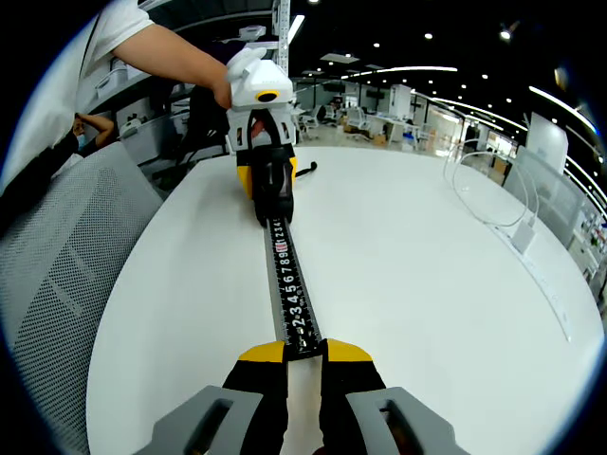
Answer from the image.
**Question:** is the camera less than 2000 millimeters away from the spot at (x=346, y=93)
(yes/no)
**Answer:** no

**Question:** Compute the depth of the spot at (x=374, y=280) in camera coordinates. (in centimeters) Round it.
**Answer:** 17 centimeters

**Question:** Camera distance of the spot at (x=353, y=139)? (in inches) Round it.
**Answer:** 158 inches

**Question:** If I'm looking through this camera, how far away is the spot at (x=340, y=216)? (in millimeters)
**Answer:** 255 millimeters

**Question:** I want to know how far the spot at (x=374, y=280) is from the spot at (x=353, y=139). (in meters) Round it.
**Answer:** 4.59 meters

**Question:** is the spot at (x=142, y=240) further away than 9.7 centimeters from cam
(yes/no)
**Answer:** yes

